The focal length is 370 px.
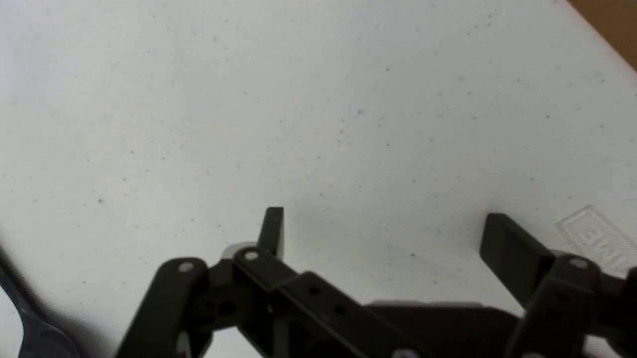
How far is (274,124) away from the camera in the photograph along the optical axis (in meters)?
0.167

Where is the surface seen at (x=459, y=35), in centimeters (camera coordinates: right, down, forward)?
(5.8, -6.0, 15.0)

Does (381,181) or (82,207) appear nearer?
(381,181)

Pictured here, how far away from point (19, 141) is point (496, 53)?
23.2 centimetres

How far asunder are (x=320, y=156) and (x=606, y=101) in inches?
4.66

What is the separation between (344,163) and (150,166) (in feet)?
0.314

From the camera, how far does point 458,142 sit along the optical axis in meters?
0.158

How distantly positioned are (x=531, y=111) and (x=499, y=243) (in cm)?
5.6

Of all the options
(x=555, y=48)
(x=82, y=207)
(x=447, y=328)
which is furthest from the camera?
(x=82, y=207)

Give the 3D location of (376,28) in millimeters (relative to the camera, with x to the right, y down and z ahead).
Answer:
(24, -64, 154)

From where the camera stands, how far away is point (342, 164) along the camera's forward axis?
0.167m

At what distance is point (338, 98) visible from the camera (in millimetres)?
161

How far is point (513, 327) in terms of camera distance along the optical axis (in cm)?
8.6

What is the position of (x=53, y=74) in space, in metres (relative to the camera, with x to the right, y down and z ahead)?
(-0.129, -0.052, 0.178)

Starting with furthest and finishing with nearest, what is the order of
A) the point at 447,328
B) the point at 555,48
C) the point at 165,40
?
the point at 165,40 → the point at 555,48 → the point at 447,328

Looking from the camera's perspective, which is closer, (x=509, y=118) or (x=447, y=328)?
(x=447, y=328)

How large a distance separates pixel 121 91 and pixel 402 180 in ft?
0.457

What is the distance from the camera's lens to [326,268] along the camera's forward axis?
17.8cm

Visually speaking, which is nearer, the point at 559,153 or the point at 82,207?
the point at 559,153

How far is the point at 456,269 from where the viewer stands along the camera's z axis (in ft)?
0.553

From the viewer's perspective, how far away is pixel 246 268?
0.355 ft

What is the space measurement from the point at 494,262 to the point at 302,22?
129 mm

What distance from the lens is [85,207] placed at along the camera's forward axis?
7.48 inches
